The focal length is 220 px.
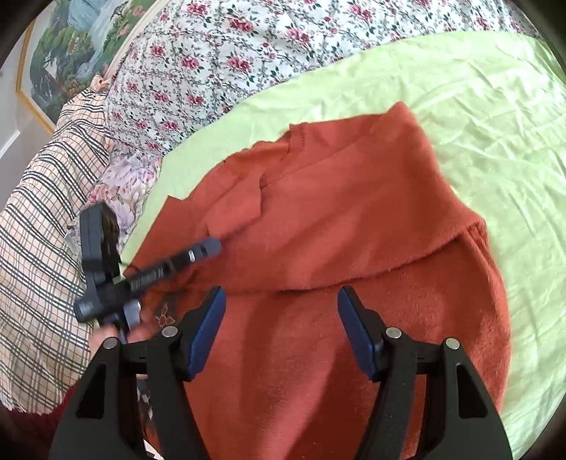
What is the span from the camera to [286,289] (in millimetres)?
181

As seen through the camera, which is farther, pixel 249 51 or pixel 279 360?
pixel 249 51

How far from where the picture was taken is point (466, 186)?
134 millimetres

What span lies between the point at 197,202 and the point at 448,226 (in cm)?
29.7

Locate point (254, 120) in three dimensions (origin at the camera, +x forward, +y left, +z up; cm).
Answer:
(39.1, 5.4, 22.6)

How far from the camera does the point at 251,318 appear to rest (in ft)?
0.594

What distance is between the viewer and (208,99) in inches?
17.13

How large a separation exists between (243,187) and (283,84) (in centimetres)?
27.8

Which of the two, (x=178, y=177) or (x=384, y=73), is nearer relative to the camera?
(x=384, y=73)

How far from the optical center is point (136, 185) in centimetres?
57.1

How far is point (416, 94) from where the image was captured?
207 millimetres

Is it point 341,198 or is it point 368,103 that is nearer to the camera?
point 341,198

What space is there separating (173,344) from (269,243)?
6.06 inches

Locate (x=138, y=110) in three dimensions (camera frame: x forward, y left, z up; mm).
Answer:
(456, 415, 358)

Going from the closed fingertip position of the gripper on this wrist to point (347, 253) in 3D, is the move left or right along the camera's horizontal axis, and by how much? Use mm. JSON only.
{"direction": "right", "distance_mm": 52}

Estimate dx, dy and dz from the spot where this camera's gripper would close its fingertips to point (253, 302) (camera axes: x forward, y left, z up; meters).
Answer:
(0.062, 0.026, -0.025)

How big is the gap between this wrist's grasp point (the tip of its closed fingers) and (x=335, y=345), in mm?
57

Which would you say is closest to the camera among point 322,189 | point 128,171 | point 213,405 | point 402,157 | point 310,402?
point 310,402

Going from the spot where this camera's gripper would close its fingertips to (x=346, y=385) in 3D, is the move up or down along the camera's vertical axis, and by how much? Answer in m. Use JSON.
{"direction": "down", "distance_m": 0.065}

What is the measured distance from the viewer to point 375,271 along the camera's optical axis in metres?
0.145

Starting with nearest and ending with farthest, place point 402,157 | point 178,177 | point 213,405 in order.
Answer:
1. point 213,405
2. point 402,157
3. point 178,177

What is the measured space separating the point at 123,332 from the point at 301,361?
161 mm

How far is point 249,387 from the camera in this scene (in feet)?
0.452

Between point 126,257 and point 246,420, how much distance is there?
54.4 cm

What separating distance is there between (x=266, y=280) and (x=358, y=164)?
155mm

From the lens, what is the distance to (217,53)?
0.331 meters

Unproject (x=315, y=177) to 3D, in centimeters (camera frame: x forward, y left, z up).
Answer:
(24.5, -3.9, 6.6)
